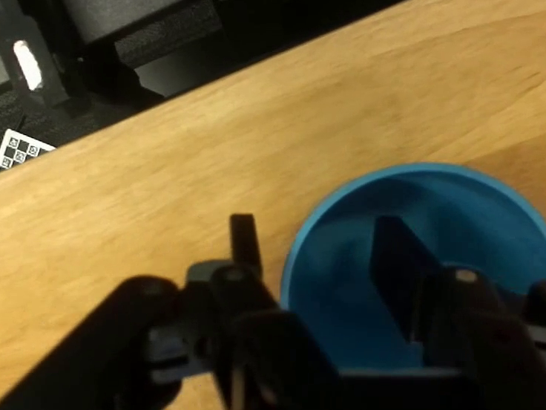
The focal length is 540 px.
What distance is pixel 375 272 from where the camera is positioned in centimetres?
17.5

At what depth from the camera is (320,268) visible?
0.766 ft

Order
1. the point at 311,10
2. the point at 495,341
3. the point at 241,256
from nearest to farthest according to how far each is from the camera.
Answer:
the point at 495,341, the point at 241,256, the point at 311,10

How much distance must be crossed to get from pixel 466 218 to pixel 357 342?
60 mm

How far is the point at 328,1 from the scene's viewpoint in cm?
87.5

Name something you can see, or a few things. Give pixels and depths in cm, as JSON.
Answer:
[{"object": "black clamp", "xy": [27, 62], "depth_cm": 19.1}]

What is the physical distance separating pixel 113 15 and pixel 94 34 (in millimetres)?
12

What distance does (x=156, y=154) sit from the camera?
0.775ft

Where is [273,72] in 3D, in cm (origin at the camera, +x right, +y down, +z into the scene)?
(0.0, -5.6, 23.1)

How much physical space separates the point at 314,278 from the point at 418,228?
4.7cm

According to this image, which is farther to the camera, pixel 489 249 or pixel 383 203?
pixel 383 203

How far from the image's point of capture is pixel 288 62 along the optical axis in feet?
0.757

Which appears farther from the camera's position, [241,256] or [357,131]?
[357,131]

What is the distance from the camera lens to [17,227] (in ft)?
0.791

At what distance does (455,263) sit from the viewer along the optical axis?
0.220 metres

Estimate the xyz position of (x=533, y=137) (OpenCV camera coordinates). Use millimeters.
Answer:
(105, -28, 234)

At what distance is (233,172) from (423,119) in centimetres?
8.2

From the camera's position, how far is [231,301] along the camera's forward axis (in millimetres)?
116
